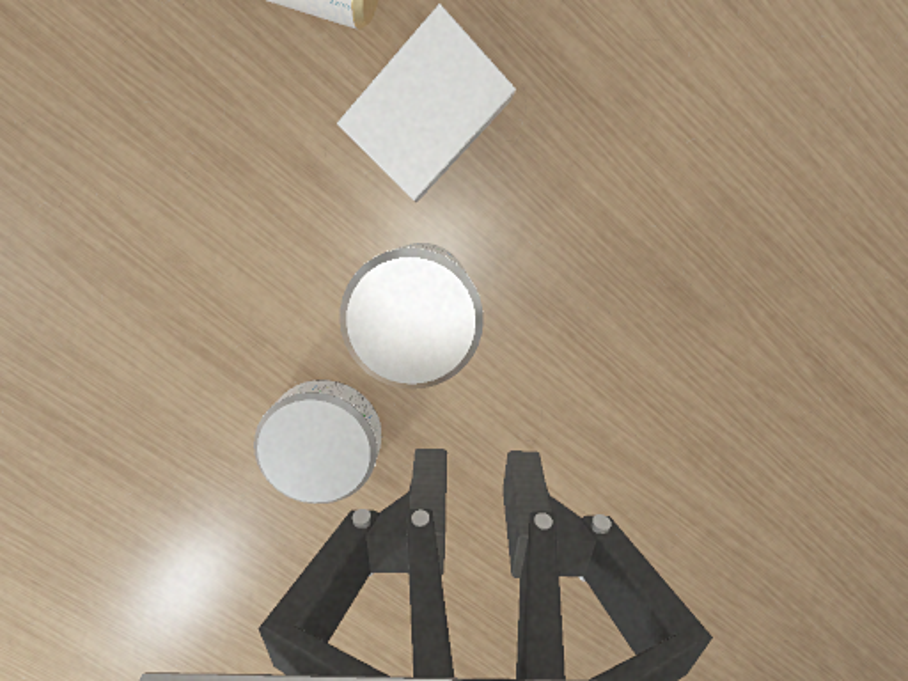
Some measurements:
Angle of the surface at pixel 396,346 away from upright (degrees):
90
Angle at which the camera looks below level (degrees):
77
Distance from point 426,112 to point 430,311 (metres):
0.141
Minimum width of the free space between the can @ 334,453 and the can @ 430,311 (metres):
0.056
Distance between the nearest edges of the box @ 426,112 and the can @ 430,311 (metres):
0.026
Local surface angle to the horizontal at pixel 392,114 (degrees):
0
